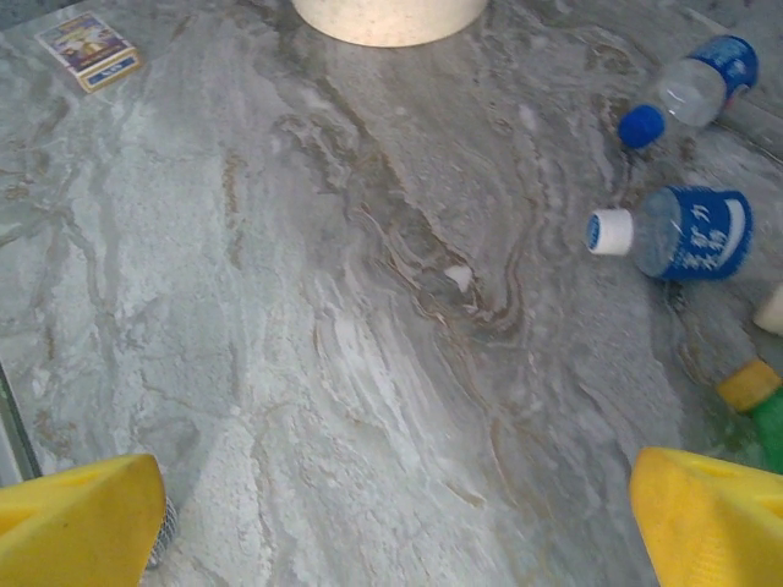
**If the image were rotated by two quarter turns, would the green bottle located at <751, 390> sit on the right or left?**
left

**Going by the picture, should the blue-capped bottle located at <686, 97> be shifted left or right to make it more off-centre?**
right

